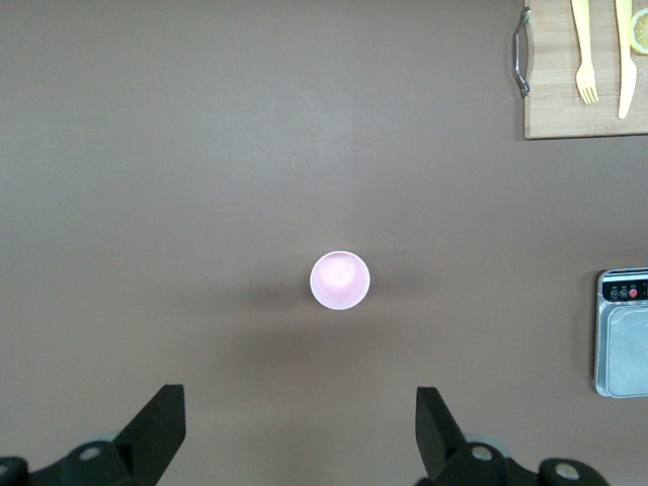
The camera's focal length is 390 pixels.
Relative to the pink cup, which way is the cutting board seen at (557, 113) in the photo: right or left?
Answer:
Right
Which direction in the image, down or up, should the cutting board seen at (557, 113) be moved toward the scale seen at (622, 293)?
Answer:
Down
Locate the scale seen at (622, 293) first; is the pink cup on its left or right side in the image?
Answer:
Left
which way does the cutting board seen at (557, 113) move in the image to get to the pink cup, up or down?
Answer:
Down
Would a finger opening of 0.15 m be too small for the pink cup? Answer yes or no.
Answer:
No
